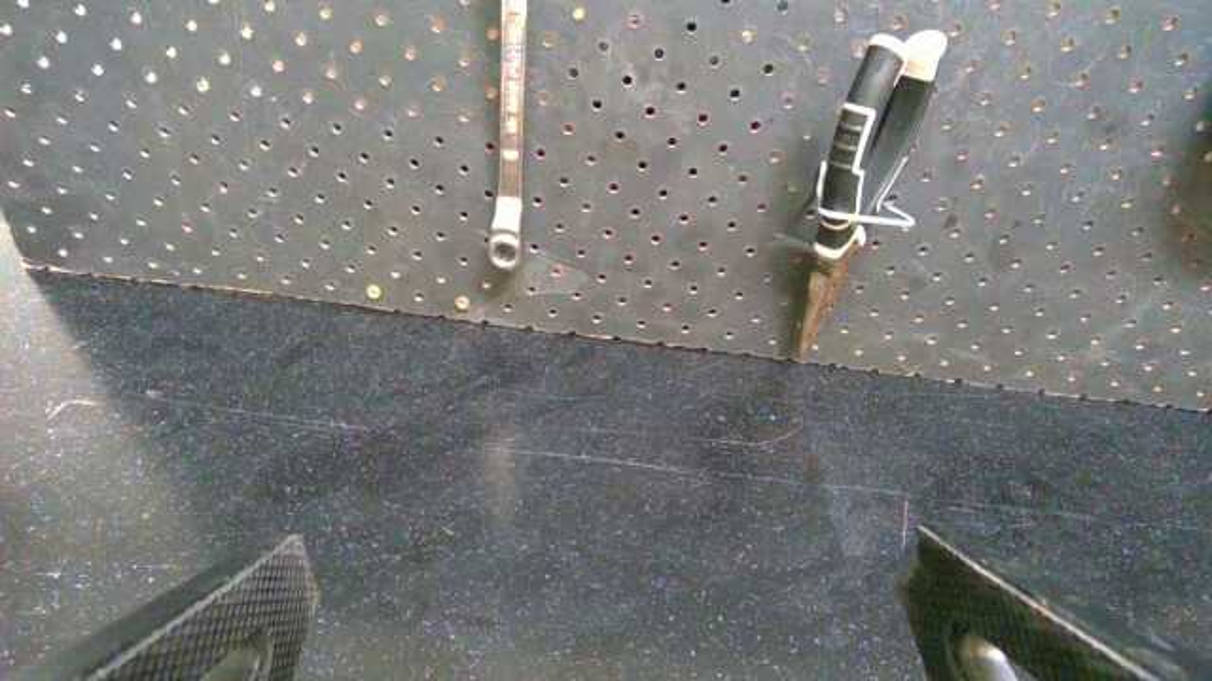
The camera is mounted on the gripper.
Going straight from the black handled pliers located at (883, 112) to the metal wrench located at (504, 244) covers 19.2 centimetres.
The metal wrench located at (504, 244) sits 32.6 centimetres from the camera.
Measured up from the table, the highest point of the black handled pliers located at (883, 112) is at 17.4 centimetres.
